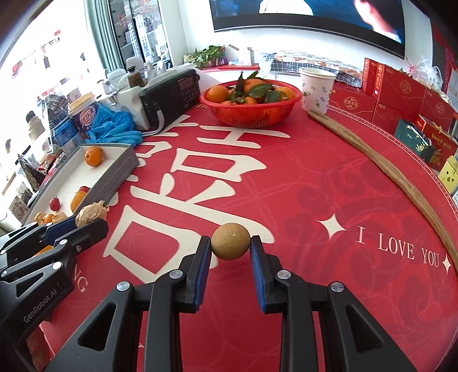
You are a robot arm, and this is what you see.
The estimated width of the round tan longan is 1.0 inches.
